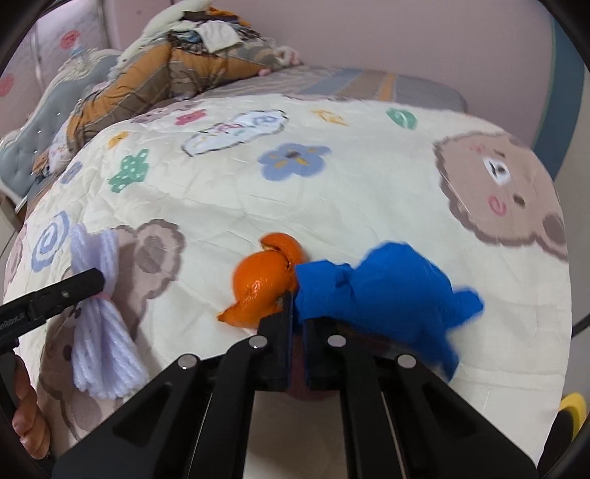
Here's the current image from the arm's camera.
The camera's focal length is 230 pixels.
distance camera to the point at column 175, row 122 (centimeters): 41
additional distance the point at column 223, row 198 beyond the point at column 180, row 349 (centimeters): 9
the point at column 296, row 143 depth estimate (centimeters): 26
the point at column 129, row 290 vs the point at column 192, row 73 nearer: point at column 129, row 290
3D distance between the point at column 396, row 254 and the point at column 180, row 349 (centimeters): 15
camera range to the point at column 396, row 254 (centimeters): 12
